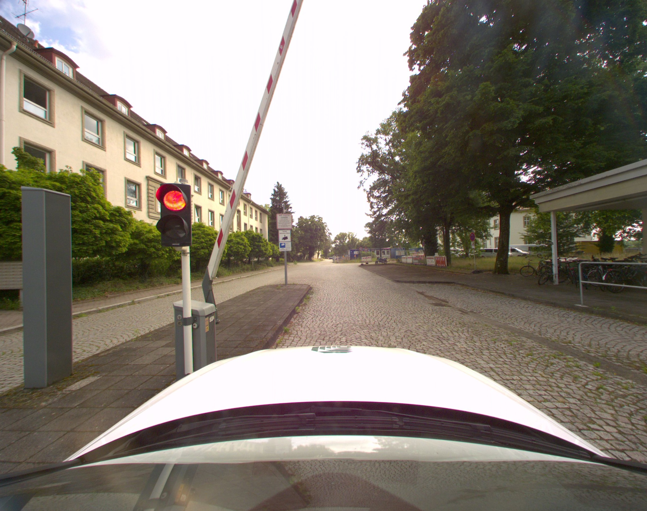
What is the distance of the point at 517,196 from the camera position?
14.6 meters

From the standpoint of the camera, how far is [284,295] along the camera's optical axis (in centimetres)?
862

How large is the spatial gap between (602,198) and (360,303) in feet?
28.1

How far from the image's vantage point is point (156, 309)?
8.07m

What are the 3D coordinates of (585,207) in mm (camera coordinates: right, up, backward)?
(9577, 1703, -8996)

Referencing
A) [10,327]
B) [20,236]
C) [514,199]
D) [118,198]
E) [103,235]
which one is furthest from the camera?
[118,198]

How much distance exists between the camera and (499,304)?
770 centimetres

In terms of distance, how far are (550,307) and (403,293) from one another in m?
4.87

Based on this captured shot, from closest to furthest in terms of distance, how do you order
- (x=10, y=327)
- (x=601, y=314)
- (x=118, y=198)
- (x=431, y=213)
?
(x=601, y=314)
(x=10, y=327)
(x=118, y=198)
(x=431, y=213)

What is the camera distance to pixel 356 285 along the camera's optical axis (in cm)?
1305

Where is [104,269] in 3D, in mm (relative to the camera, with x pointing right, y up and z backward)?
(-13714, -957, -14877)

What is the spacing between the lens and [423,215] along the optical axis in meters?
26.3

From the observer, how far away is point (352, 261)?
5393 centimetres

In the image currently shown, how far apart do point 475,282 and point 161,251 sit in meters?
17.0

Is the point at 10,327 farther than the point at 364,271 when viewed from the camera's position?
No

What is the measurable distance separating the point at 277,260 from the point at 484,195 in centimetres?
4560

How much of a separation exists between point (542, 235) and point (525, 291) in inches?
1317

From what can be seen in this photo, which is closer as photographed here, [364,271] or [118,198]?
[118,198]

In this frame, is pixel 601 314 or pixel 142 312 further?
pixel 142 312

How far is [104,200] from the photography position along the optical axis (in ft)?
34.2

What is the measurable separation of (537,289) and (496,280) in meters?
3.20

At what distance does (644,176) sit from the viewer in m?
6.77

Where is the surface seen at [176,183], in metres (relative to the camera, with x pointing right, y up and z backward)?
(-1.48, 0.68, -2.36)
